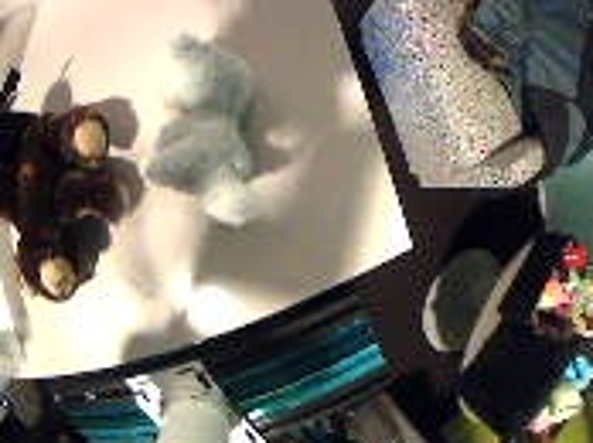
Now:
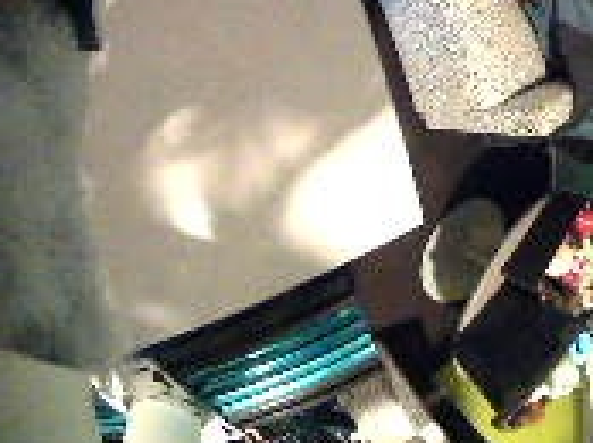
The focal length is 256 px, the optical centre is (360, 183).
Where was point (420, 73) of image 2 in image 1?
[412, 141]
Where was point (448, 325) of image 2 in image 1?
[451, 374]
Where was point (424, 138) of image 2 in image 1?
[418, 194]
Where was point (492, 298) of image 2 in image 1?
[490, 338]
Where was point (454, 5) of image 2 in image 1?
[437, 81]
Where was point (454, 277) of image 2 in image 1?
[456, 328]
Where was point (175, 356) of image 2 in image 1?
[219, 358]
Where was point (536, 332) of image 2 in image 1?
[533, 359]
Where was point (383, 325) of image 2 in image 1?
[388, 377]
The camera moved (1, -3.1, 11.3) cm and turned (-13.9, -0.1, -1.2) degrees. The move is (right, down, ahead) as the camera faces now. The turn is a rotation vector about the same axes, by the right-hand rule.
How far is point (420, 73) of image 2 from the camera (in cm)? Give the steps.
In image 1: (412, 141)
Lens distortion: too large to triangulate
Depth by eye ~ 86.7 cm
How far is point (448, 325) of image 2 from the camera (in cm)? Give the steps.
In image 1: (451, 374)
Lens distortion: too large to triangulate
Depth by eye ~ 148.6 cm
